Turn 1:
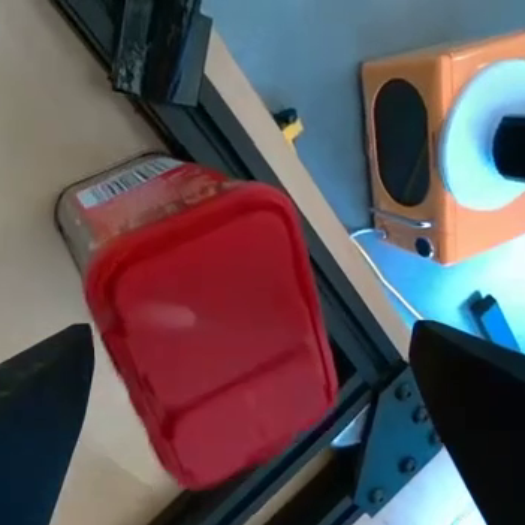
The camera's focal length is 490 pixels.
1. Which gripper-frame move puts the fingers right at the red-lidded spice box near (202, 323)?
It's 1.0 centimetres left, 1.0 centimetres up and 0.5 centimetres back.
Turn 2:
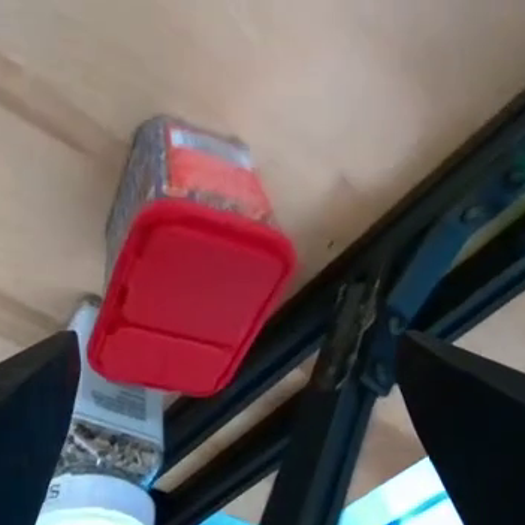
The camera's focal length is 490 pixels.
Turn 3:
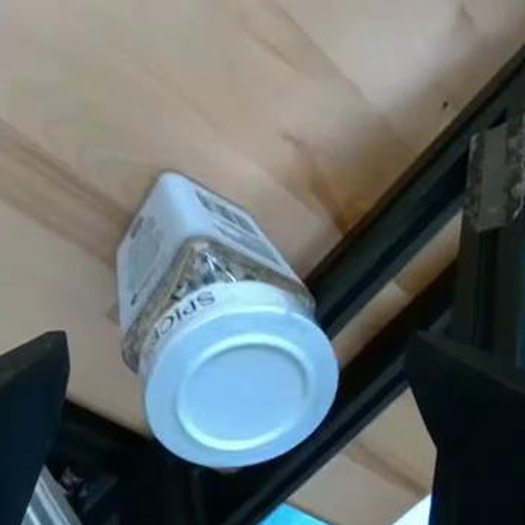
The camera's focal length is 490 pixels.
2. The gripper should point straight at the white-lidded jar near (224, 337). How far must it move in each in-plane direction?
Approximately 0.5 centimetres left and 0.5 centimetres up.
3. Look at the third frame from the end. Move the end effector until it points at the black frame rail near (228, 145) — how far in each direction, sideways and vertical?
Move the gripper 0.1 centimetres left and 3.8 centimetres up.
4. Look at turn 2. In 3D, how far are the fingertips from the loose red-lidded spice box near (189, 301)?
roughly 4.0 centimetres
